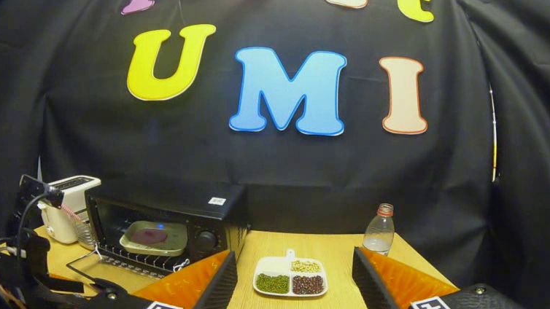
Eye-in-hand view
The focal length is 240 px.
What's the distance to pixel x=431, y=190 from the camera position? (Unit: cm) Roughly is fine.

about 65 cm

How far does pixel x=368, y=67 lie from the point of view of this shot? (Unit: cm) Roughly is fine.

about 64 cm

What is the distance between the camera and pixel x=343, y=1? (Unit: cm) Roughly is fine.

about 64 cm

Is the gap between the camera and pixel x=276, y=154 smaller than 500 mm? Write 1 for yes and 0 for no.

0

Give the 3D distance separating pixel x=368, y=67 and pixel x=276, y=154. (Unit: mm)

about 423 mm

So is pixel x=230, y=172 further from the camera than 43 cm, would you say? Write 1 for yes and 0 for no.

1

